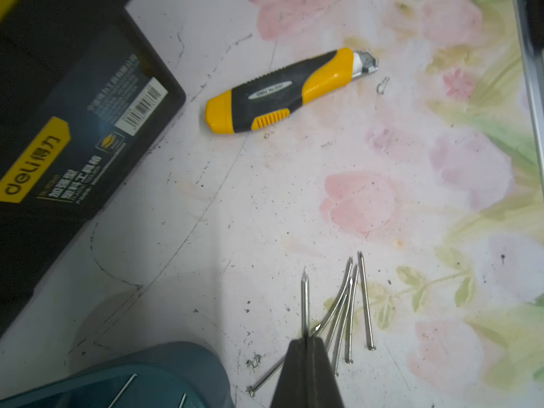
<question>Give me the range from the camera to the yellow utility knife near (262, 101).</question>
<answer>About 0.201 m.</answer>
